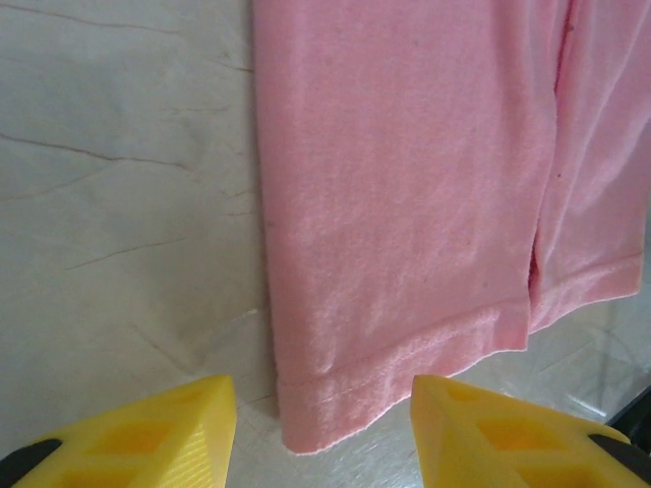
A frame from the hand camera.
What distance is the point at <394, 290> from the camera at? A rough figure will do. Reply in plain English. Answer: 0.13m from the camera.
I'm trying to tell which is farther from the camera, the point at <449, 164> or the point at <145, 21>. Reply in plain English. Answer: the point at <449, 164>
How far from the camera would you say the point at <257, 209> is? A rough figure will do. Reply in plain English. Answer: 0.10m from the camera.
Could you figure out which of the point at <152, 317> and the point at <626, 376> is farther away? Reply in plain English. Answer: My answer is the point at <626, 376>.
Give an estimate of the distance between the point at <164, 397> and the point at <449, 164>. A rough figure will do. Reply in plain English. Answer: Around 0.10m, point to point.
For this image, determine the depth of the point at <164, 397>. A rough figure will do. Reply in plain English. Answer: Its depth is about 0.08m.
